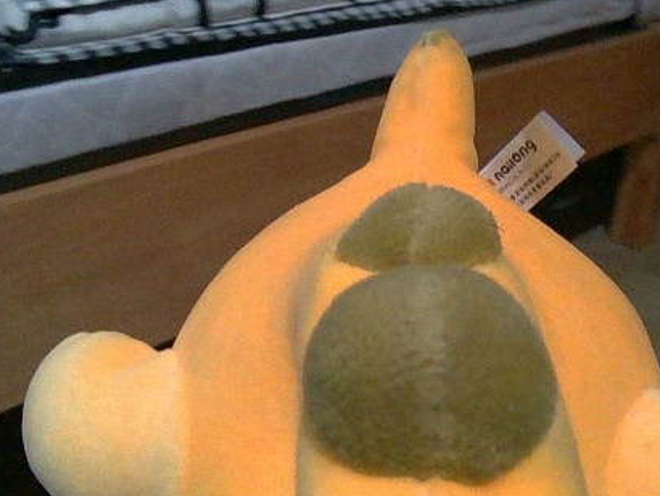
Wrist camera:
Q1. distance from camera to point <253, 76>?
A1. About 59.8 cm from the camera.

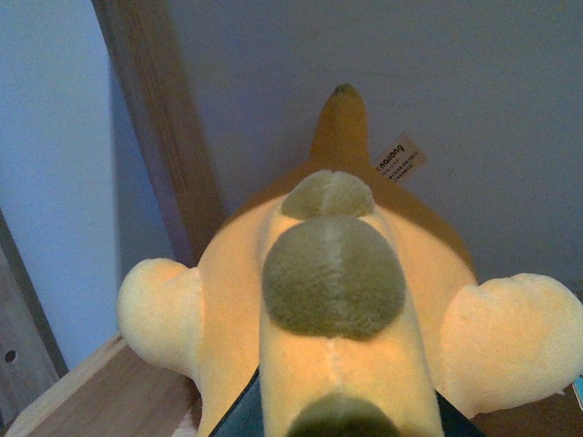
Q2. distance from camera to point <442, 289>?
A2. About 11.8 cm from the camera.

